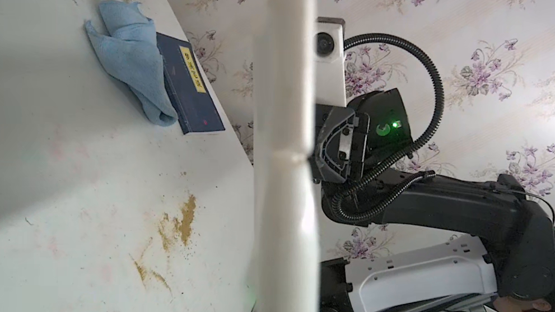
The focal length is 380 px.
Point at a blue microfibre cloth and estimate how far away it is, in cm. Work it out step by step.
Pixel: (128, 54)
Edge pixels: (110, 75), (159, 52)
Span in the image = sqrt((159 - 110)^2 + (75 - 52)^2) = 54 px
True span: about 7.5 cm
Depth = focal length * true span / span in the image = 380 * 7.5 / 54 = 52.8 cm
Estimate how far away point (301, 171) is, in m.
0.065
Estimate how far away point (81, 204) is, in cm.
38.3
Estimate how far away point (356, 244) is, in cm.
90.0
